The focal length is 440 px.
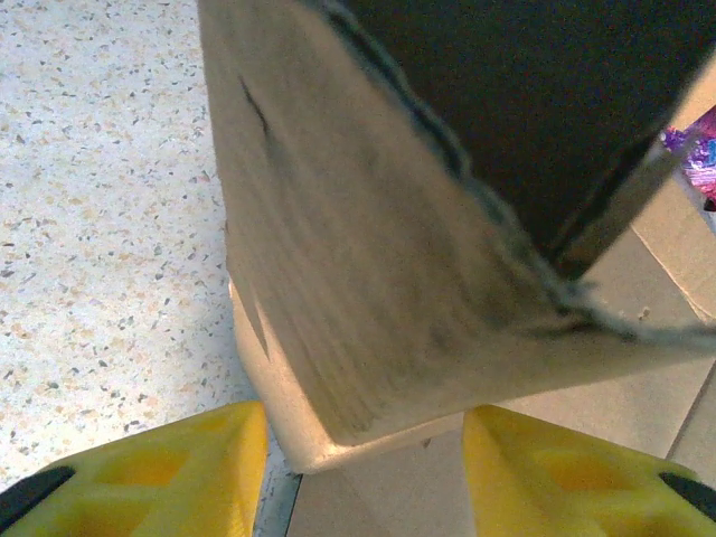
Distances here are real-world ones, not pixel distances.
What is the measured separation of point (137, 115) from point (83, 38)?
0.045 m

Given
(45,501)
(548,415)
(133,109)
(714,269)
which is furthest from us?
(714,269)

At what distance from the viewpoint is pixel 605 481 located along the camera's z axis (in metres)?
0.065

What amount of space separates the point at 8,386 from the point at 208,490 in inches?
5.48

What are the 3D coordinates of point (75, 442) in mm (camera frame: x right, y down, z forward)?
(-103, 64, 157)

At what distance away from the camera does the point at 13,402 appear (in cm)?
15.4

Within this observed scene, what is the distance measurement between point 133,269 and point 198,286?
27 mm

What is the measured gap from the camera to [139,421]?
0.167 meters

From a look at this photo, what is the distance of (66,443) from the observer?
0.512 ft

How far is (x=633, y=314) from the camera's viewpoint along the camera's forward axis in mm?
288

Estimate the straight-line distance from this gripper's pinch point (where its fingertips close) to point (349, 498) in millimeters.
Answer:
115

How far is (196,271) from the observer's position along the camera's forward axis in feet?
0.626

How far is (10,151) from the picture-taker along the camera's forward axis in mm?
177

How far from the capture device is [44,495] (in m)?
0.058

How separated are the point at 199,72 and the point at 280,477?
0.196m

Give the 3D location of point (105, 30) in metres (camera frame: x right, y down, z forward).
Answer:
(-0.121, -0.114, 0.206)

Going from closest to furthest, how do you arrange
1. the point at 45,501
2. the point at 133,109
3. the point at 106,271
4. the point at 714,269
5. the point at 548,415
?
the point at 45,501, the point at 106,271, the point at 133,109, the point at 548,415, the point at 714,269

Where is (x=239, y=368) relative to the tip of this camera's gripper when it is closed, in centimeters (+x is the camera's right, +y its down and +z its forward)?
(-5.2, 0.9, 9.3)

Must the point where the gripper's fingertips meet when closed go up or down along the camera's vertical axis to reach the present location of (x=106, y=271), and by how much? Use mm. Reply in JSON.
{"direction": "up", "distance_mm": 33}

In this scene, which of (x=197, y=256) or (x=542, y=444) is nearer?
(x=542, y=444)

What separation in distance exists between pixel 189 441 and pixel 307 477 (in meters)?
0.127

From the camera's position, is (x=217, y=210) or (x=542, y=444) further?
(x=217, y=210)

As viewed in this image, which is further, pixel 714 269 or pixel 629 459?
pixel 714 269

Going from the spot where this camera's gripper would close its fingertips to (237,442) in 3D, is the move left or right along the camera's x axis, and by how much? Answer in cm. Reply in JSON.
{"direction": "left", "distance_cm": 2.2}

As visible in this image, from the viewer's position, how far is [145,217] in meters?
0.189

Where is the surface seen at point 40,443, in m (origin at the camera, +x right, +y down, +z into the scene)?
(-0.113, 0.063, 0.153)

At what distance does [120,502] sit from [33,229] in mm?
157
